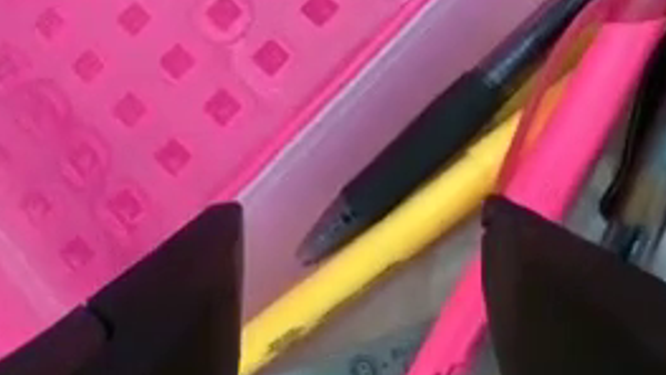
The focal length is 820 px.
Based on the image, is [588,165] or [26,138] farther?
[26,138]

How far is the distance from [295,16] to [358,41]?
0.018 metres

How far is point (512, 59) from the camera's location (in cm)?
16.8

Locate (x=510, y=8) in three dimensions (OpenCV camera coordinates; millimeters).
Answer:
(39, -40, 182)

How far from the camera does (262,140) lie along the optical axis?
0.630ft

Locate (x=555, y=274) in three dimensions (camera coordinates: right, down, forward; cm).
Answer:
(2.2, 0.9, 8.6)

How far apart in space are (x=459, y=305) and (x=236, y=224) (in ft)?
0.241

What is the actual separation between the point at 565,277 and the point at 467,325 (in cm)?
7.8

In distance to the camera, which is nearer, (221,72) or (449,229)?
(449,229)

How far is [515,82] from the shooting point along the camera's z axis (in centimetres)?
16.8

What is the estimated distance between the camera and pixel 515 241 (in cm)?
9.6

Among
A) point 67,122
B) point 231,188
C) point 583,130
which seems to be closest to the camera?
point 583,130

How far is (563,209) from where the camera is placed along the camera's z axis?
0.162 metres

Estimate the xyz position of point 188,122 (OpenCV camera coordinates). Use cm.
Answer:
(-3.5, -1.6, 19.8)

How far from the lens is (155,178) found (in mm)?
197

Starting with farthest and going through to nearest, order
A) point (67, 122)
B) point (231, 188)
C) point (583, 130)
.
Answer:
point (67, 122) → point (231, 188) → point (583, 130)

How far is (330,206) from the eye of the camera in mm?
178

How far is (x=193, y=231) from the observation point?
9.5 cm

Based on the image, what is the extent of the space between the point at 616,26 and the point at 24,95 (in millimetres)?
145

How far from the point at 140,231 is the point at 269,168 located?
3.9cm

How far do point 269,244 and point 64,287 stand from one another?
55 mm

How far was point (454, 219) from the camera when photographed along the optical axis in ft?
0.557
